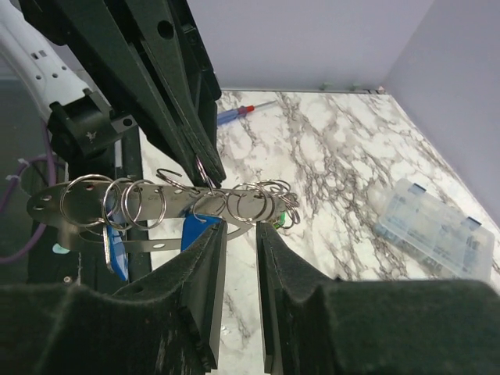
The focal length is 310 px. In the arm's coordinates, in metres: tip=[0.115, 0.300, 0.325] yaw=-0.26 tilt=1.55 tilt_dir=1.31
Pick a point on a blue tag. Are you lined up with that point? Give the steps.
Blue tag: at (193, 228)
Spot straight below the gripper: (191, 355)
Gap right in the image: about -0.022 m
Gap up in the image: about 0.005 m
Image right, in the arm's axes = (cos(yaw), sin(yaw)) = (cos(-0.26), sin(-0.26)) = (0.966, -0.257)
Image up, in the arm's axes = (-sin(yaw), cos(yaw)) = (0.257, 0.966)
Move = gap right * image right + gap up * image up = -0.022 * (0.966, -0.257) + 0.005 * (0.257, 0.966) = (-0.020, 0.010) m
Goal = tip + move = (0.115, 0.300) + (-0.020, 0.010) = (0.095, 0.310) m
Length of the move = sqrt((-0.020)^2 + 0.010^2) = 0.022 m
Lined up (within 0.02 m)? 0.022 >= 0.02, so no
